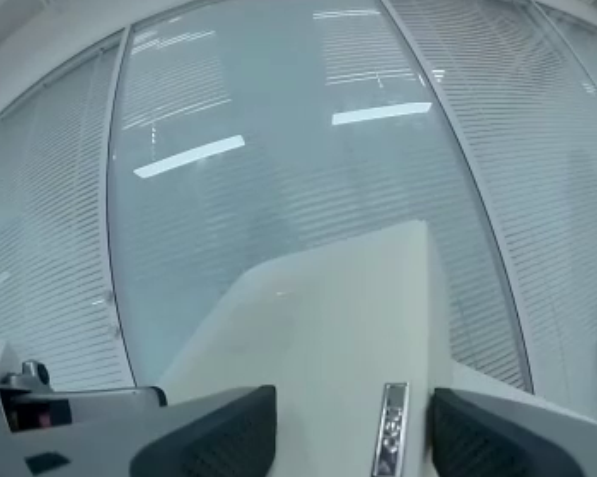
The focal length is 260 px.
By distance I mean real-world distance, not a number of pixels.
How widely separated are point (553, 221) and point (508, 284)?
0.298 metres

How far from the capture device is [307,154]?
0.703 metres

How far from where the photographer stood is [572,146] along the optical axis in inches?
24.13

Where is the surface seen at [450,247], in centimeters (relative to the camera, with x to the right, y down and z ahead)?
(40.2, 1.7, 60.6)

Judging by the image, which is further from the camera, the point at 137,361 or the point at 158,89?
the point at 158,89

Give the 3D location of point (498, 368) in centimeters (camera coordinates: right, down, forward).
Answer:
(53.4, 35.4, 51.0)

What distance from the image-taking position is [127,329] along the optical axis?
628 mm

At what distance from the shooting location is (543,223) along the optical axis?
57.1 cm

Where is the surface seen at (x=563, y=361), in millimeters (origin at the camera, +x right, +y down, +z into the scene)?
(804, 374, 474)

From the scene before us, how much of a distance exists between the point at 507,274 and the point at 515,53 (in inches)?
38.55

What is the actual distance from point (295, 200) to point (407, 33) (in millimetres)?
776

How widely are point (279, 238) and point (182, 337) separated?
352 mm

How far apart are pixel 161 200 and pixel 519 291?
1.024 metres

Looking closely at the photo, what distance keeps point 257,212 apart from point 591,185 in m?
1.176

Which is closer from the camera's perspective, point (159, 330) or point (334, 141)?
point (159, 330)

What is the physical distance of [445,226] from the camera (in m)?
0.619

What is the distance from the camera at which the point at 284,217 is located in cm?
66.7

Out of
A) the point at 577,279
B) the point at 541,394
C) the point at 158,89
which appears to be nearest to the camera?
the point at 541,394

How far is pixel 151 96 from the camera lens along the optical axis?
2.661 ft

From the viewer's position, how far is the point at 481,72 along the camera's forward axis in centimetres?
71.3

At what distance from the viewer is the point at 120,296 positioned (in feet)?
2.136

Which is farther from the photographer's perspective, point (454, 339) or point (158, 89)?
point (158, 89)

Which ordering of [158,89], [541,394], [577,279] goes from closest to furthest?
[541,394] < [577,279] < [158,89]
